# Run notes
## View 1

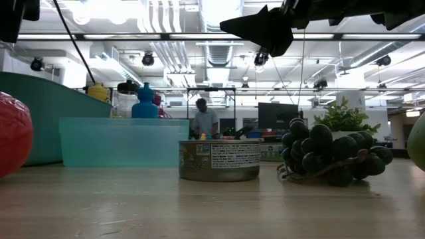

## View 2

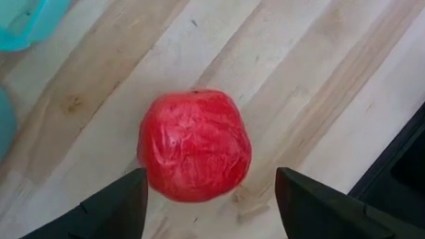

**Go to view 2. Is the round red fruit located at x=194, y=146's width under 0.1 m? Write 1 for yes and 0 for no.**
1

